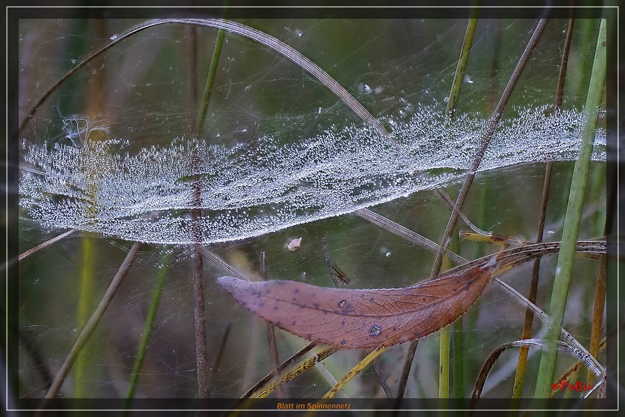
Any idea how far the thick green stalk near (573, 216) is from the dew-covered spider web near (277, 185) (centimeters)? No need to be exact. Around 6cm
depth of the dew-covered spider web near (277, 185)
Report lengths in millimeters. Around 102mm
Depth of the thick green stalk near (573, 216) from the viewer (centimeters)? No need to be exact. Around 10cm
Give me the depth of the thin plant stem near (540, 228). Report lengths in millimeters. Around 105mm
